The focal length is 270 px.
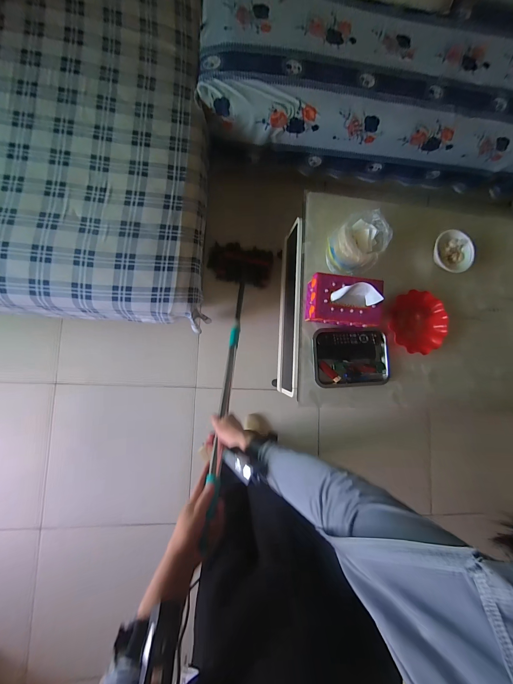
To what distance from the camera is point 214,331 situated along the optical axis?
138.6 centimetres

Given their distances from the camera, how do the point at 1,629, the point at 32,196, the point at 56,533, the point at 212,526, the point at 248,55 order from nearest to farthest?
the point at 212,526 → the point at 32,196 → the point at 248,55 → the point at 56,533 → the point at 1,629

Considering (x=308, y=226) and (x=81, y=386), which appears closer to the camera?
(x=308, y=226)

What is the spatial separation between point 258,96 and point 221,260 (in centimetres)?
60.7

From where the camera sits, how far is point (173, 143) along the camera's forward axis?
0.901 meters

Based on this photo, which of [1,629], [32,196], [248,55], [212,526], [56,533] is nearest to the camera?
[212,526]

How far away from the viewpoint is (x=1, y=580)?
1.378 meters

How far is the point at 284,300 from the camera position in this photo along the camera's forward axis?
122.0cm

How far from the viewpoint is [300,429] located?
4.117ft

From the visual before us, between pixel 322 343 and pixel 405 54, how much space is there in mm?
1221

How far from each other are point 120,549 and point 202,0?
240.7 centimetres

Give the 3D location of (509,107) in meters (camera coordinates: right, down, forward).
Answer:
(0.998, -0.926, 1.062)

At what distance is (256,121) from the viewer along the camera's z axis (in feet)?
3.330

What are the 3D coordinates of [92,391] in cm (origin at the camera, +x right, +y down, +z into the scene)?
(-83.1, 25.1, 136.6)

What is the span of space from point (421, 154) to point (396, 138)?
0.157m

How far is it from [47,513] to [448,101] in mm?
2356

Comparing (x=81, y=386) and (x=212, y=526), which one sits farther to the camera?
(x=81, y=386)

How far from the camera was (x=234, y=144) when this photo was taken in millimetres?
1148

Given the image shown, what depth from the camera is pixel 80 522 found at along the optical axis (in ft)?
4.174

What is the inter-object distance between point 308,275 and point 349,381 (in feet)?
1.211

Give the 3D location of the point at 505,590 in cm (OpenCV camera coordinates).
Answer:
(13.2, 13.2, 14.3)

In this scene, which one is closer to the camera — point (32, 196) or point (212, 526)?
point (212, 526)

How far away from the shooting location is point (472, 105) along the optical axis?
1050 mm
